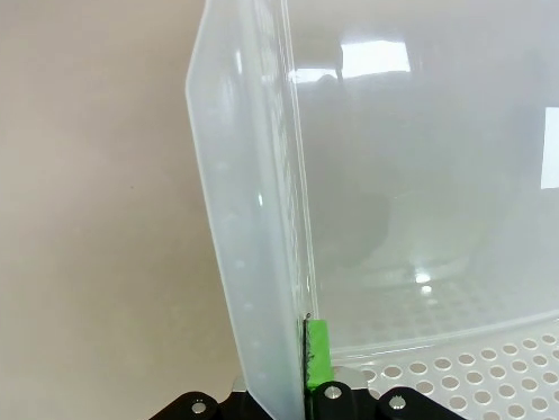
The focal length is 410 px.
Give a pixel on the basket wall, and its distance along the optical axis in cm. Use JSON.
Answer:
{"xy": [250, 286], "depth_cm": 8.7}

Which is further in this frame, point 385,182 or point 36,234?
point 36,234

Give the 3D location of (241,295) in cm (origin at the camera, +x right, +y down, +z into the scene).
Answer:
(-0.8, 1.9, 8.7)

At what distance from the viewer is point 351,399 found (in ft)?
0.306

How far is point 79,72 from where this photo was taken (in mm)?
184

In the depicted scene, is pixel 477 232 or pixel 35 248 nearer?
pixel 477 232

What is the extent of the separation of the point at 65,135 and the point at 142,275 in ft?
0.289

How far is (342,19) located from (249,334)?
0.451 ft

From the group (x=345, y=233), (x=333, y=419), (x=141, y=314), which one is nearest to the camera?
(x=333, y=419)

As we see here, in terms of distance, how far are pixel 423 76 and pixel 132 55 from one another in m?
0.136

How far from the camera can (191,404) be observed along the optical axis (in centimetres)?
9.1

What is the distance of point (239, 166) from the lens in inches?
3.16

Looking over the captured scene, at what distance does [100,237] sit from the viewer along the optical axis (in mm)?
214

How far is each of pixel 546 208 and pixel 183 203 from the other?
193 mm

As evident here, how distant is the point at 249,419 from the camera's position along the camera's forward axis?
89mm

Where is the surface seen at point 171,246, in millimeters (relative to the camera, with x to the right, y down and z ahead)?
(-57, 19, 209)

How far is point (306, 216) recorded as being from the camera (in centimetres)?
19.5

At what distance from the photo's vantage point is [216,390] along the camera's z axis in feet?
0.781
